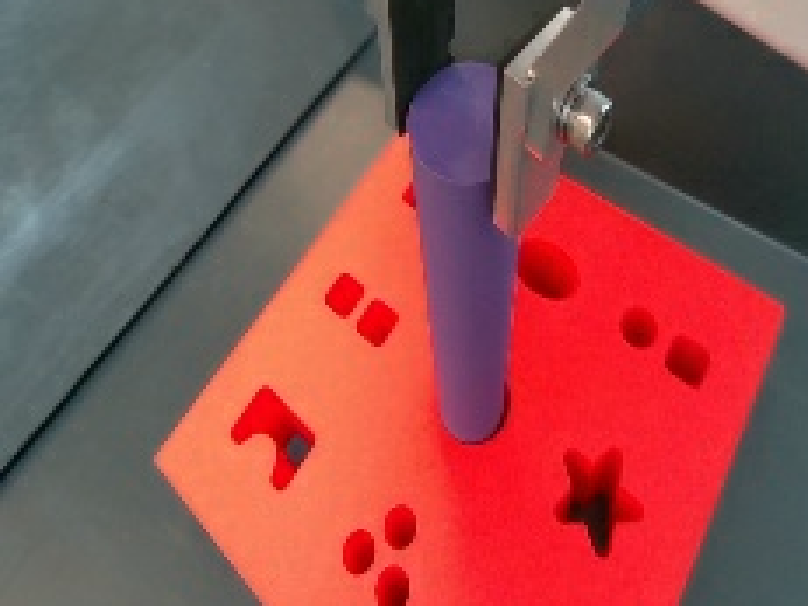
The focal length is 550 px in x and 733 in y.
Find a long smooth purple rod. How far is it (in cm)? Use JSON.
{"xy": [466, 260], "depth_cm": 16.4}
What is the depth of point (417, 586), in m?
0.233
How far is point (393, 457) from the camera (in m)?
0.260
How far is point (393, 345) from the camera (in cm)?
28.7
